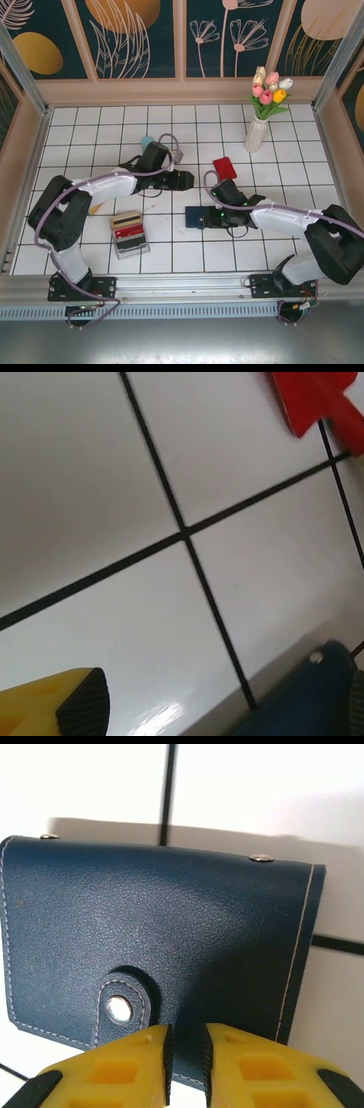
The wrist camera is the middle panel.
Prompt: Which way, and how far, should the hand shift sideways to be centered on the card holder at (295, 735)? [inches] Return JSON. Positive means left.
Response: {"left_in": -1.1}

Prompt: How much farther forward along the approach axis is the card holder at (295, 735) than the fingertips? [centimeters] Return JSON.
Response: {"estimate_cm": 5.4}

